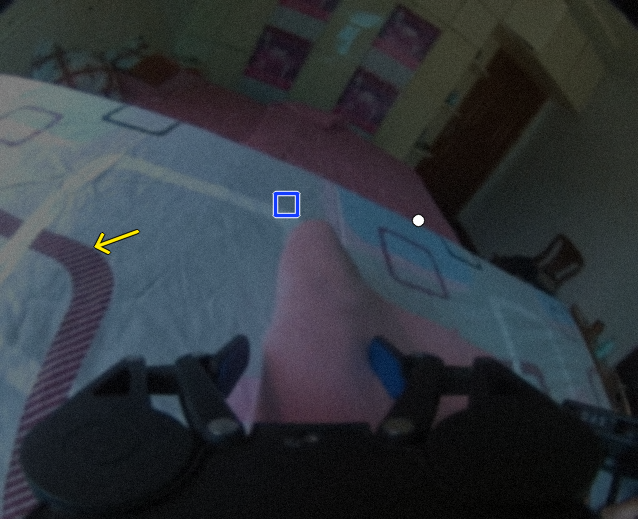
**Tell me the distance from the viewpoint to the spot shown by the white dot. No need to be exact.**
approx. 1.11 metres

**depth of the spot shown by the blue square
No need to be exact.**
approx. 0.33 metres

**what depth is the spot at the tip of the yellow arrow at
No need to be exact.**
approx. 0.18 metres

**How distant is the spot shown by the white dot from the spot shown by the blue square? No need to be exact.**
approx. 0.91 metres

